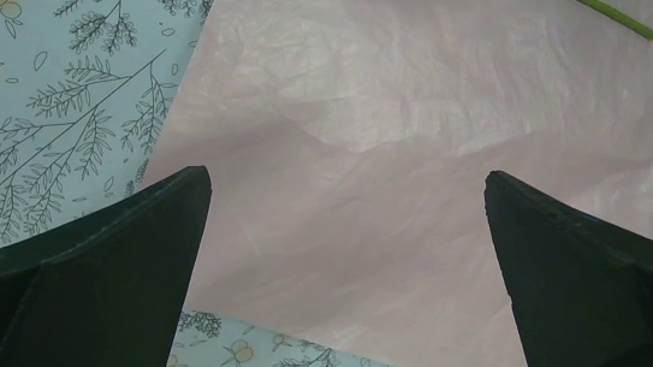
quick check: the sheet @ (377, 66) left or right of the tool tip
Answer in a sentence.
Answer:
That's right.
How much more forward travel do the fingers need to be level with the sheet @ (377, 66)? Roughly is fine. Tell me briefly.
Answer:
Close to 12 cm.
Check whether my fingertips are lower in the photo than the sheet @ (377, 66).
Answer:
Yes.
